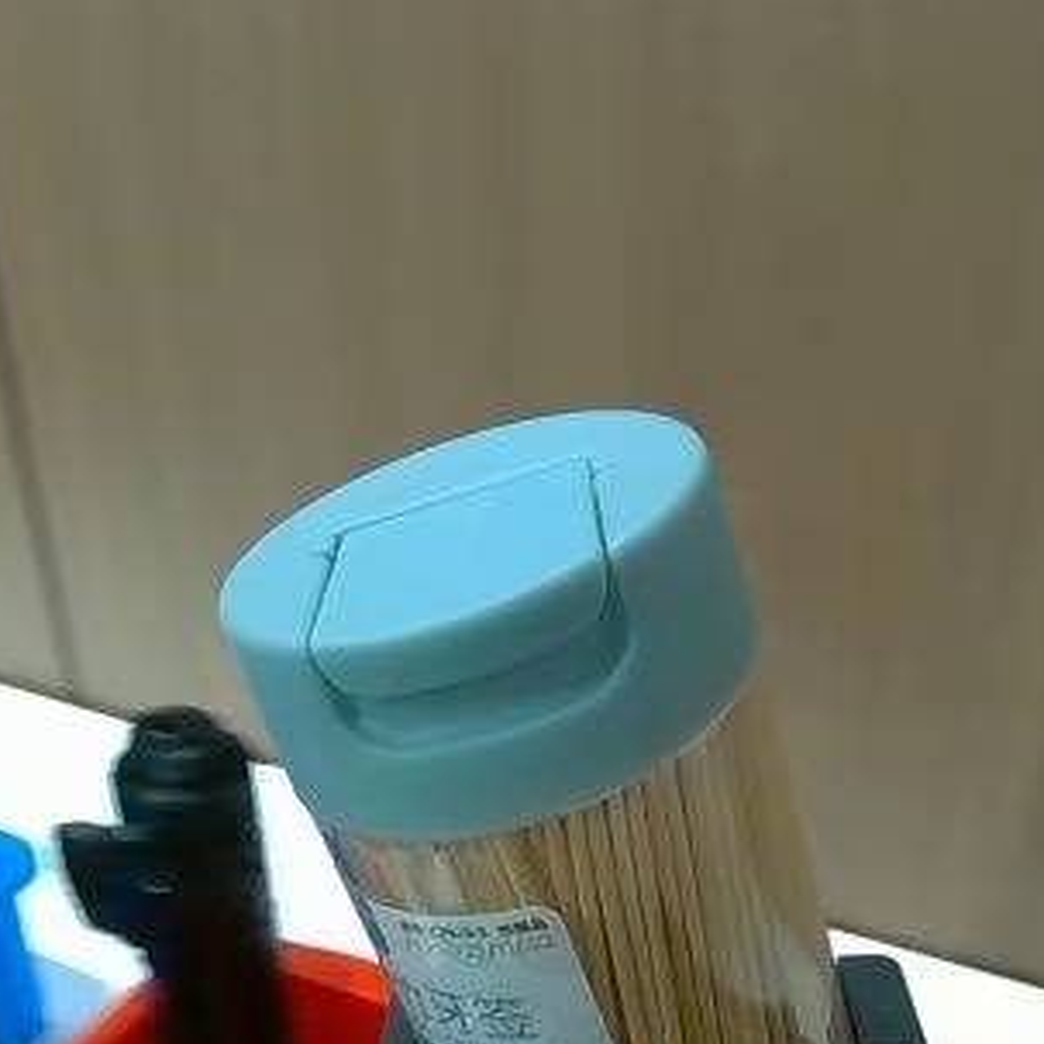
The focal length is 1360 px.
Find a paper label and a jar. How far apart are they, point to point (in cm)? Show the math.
Paper label: at (490, 987), depth ~ 11.7 cm
Jar: at (497, 642), depth ~ 10.3 cm
Gap across the image ~ 3.0 cm
Depth gap = 11.7 - 10.3 = 1.4 cm
Distance = sqrt(gap across the image**2 + depth gap**2) = sqrt(3.0**2 + 1.4**2) = 3.3 cm
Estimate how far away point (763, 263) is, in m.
0.44
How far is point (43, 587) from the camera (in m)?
0.66
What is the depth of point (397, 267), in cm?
49.6
